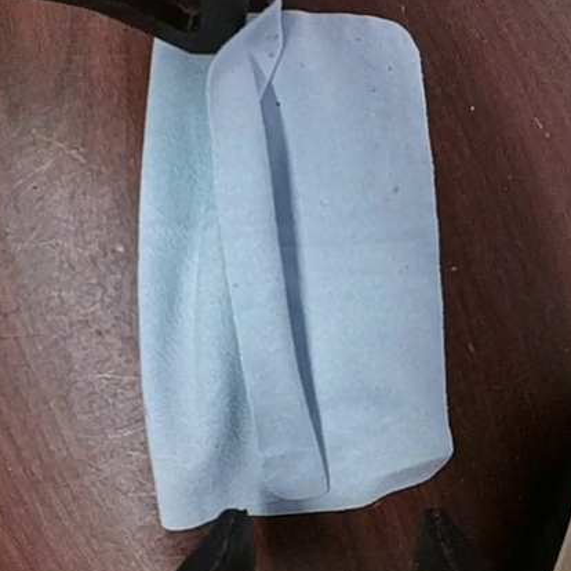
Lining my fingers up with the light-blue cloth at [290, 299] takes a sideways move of 1.1 centimeters to the left.
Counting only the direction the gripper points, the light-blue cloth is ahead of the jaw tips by 3.8 centimeters.
